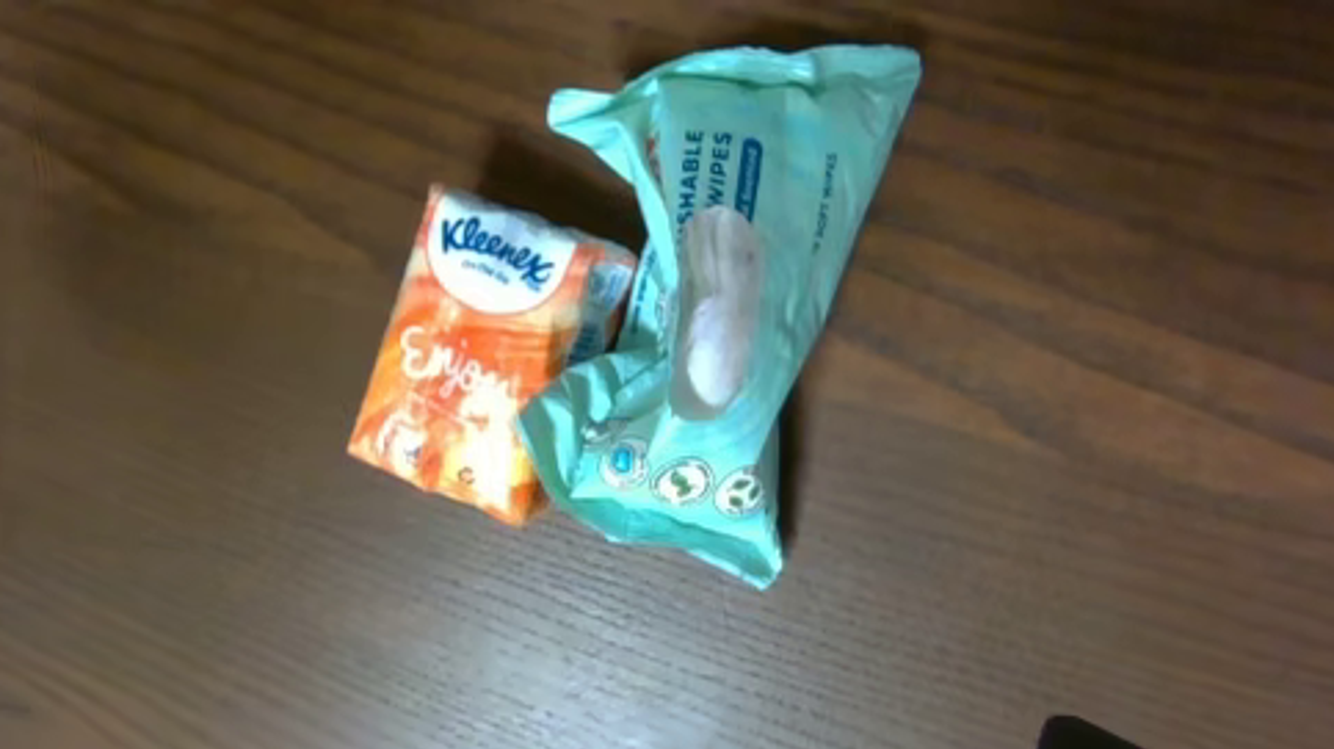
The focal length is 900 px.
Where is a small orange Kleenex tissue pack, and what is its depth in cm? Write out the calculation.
Position in the image: (479, 352)
Edge pixels: (445, 497), (537, 219)
Apparent size = √((537 − 445)² + (497 − 219)²) = 293 px
True size ≈ 7.2 cm
Depth = focal length × true size / apparent size = 900 × 7.2 / 293 = 22.1 cm
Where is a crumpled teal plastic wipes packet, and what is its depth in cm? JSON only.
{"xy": [713, 305], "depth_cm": 19.0}
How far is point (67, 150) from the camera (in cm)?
28.4
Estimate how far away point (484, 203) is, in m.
0.217
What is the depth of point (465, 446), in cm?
22.3
